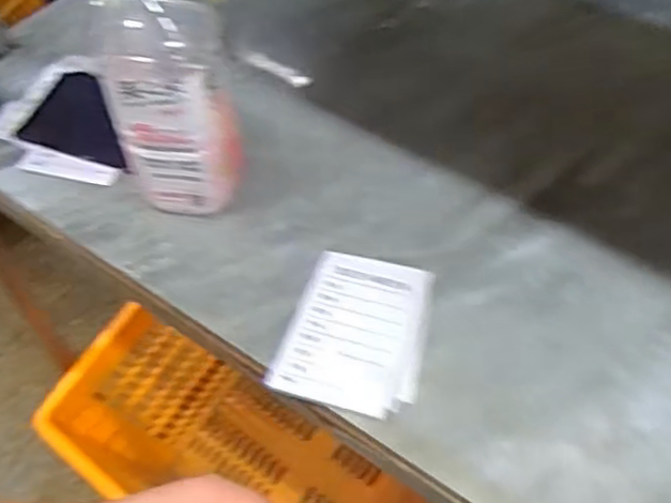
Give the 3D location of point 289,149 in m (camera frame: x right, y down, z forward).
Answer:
(-0.041, -0.091, 0.697)

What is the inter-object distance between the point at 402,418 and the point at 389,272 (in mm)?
126

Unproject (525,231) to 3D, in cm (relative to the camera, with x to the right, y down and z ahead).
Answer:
(15.9, -1.6, 63.1)

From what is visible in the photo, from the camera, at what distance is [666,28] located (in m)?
0.792

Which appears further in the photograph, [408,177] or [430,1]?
[430,1]

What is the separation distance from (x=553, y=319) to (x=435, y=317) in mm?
91

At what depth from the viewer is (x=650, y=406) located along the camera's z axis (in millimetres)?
513

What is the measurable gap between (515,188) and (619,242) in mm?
99

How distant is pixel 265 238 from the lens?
633 millimetres

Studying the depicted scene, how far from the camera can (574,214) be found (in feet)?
2.071

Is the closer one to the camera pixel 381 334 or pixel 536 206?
pixel 381 334

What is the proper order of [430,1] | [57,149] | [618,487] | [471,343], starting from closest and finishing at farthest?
[618,487] < [471,343] < [57,149] < [430,1]

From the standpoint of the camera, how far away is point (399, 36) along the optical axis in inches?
32.05

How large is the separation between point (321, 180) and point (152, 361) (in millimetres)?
646

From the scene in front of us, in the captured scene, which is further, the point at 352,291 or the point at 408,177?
the point at 408,177

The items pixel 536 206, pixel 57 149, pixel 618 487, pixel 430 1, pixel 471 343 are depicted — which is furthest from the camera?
pixel 430 1

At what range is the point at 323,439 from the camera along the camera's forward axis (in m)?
1.347

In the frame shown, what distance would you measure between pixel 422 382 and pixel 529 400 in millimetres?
76

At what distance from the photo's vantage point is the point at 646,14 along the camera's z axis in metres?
0.802

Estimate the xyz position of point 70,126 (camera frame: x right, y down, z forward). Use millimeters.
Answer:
(-240, -112, 719)

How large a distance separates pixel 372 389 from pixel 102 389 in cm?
72.1

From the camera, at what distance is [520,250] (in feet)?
2.020

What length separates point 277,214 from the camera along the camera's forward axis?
2.123 ft
